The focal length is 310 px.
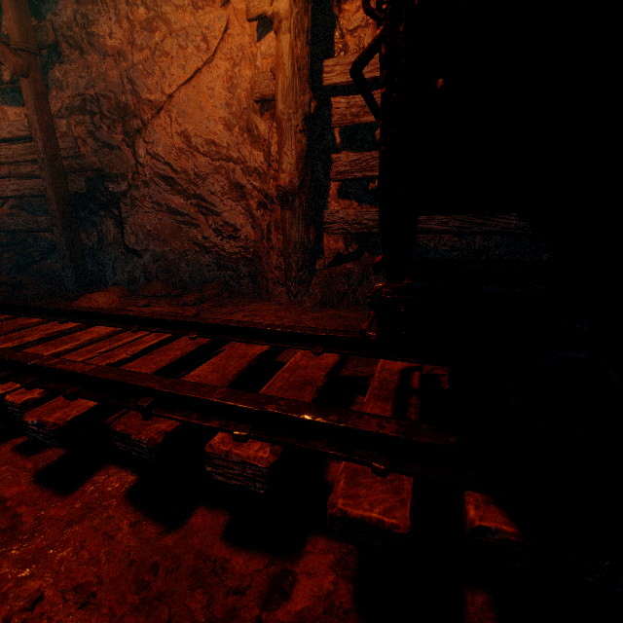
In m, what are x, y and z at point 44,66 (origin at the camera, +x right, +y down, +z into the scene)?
(-3.92, -3.59, 4.57)

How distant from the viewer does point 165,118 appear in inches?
152

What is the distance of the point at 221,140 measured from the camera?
3848 millimetres

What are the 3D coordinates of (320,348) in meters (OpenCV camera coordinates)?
(0.05, 0.19, 1.62)

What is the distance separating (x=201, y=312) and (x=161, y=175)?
219 centimetres

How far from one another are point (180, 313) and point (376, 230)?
2.20 metres

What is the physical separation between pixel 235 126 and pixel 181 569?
4141mm

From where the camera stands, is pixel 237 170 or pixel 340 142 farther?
pixel 237 170

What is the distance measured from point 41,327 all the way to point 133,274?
259cm

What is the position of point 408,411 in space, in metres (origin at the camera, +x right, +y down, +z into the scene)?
(0.35, 0.36, 1.13)

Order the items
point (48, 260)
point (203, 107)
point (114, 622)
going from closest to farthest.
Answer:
point (114, 622) → point (203, 107) → point (48, 260)

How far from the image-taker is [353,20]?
9.38ft

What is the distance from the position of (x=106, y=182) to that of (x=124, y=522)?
4.98 m

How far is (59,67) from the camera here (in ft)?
14.2

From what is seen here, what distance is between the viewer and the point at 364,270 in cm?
340

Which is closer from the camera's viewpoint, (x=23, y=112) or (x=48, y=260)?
(x=23, y=112)

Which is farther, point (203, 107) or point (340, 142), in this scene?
point (203, 107)

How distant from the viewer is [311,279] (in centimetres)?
330

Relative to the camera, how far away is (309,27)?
269 centimetres

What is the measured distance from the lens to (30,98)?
13.0 ft

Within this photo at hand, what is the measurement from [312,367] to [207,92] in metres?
3.83

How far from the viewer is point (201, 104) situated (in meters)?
3.75

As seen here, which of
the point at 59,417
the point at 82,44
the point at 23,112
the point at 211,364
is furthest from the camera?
the point at 23,112
